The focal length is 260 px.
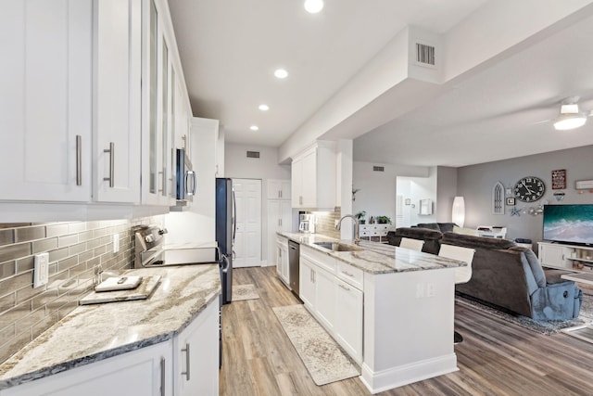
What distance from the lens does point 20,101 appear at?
0.67 meters

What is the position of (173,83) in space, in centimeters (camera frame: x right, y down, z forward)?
(-93, -87, 196)

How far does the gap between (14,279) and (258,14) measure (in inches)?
79.7

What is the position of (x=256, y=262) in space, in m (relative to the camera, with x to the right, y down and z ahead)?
(-0.91, 1.47, 5.87)

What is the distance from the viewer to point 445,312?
2254 mm

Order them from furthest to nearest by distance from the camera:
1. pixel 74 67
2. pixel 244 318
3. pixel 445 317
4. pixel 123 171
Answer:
pixel 244 318
pixel 445 317
pixel 123 171
pixel 74 67

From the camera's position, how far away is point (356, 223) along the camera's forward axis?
125 inches

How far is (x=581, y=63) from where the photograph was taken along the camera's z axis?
233 centimetres

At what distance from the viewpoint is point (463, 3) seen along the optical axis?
1.72m

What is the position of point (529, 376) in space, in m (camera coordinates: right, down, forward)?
(1.95, 1.50, 2.17)

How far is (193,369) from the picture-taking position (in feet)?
4.21

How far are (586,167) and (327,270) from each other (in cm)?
664

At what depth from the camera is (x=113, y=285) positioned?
58.0 inches

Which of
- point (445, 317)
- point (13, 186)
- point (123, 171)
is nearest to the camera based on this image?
point (13, 186)

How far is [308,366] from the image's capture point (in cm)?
229

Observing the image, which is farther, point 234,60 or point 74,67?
point 234,60

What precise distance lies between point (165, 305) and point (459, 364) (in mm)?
2548

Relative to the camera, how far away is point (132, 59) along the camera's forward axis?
3.57ft

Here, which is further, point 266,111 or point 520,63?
point 266,111

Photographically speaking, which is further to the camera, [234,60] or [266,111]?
[266,111]

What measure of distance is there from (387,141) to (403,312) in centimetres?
388

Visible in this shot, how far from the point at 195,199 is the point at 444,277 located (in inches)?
112

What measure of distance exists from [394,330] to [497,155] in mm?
6470
